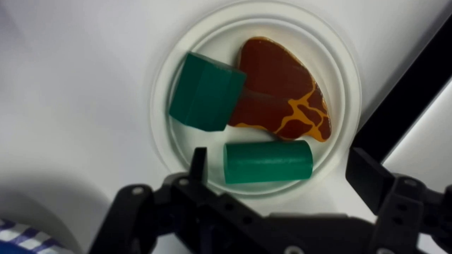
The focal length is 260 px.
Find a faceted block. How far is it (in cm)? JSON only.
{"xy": [208, 93], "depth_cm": 15.8}
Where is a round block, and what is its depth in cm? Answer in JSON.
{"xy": [268, 162], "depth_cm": 18.8}
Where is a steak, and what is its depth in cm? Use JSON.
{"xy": [279, 84], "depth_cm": 18.7}
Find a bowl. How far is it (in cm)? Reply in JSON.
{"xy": [25, 233], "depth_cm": 16.2}
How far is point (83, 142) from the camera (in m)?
0.186
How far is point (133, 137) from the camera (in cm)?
19.0
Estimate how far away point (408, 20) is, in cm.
19.4
